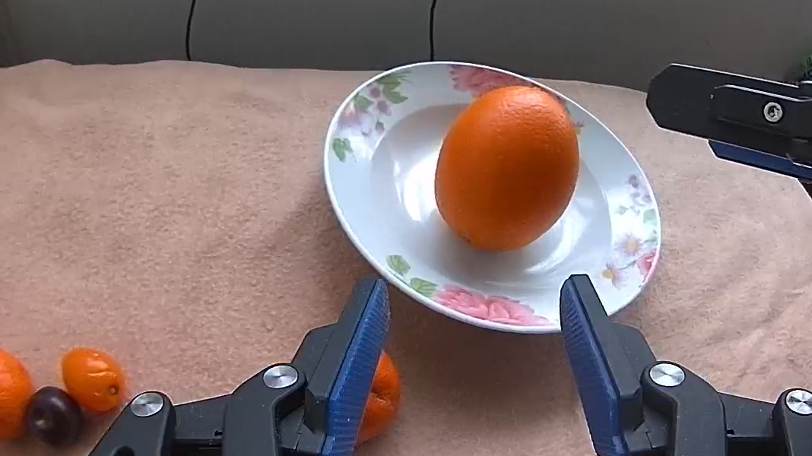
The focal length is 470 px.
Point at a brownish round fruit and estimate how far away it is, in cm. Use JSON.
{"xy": [508, 156], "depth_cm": 18.9}
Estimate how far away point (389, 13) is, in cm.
42.6
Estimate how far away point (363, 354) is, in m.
0.090
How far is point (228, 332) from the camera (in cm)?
16.3
